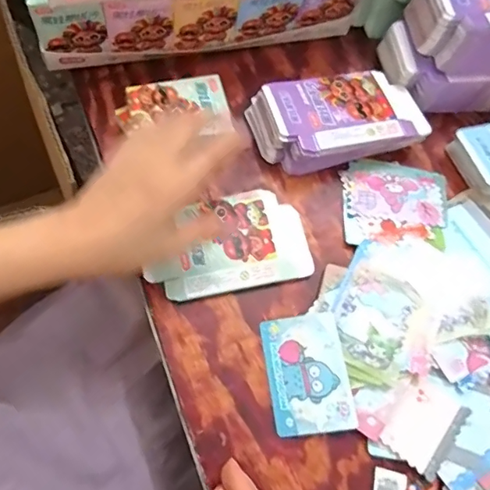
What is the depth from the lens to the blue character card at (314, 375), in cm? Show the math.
Edges: (298, 316), (318, 435)
Physical size across the line of sight ≈ 9.8 cm
Apparent size = √((318 - 298)² + (435 - 316)²) = 121 px
Focal length ≈ 480 px
Depth = focal length × physical size / apparent size = 480 × 9.8 / 121 = 38.9 cm
